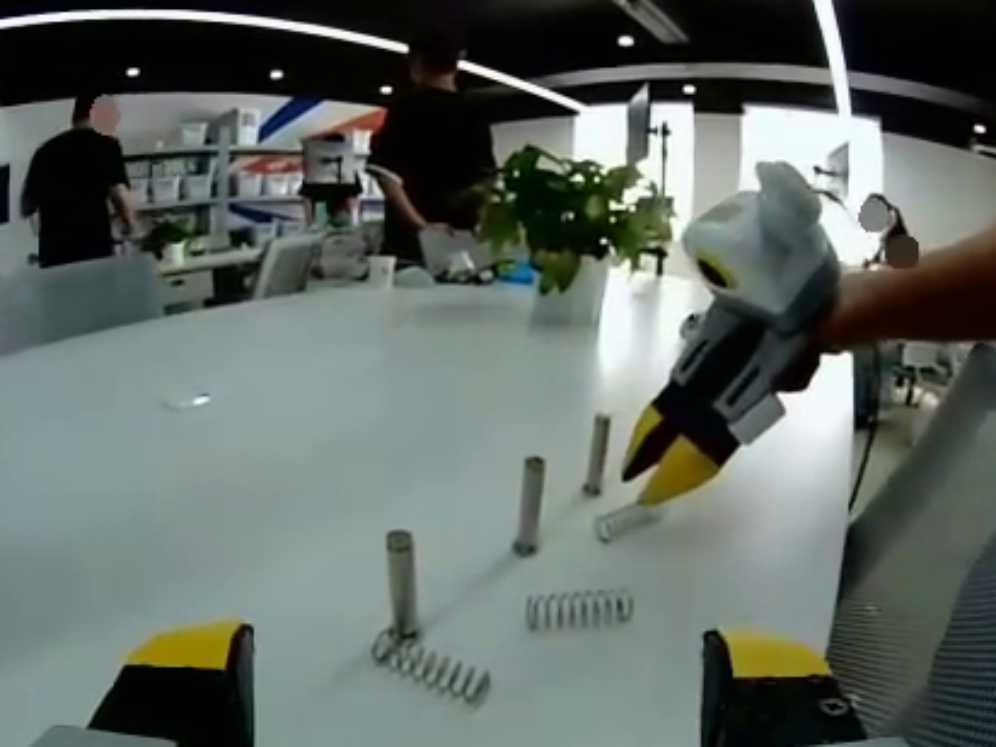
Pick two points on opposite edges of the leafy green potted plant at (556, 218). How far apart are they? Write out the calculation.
Physical span ≈ 26.0 cm
Edges: (500, 170), (609, 263)
Span in the image = sqrt((609 - 500)^2 + (263 - 170)^2) = 143 px
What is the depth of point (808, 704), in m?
0.069
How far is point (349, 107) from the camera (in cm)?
525.7
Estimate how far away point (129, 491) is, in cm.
31.9
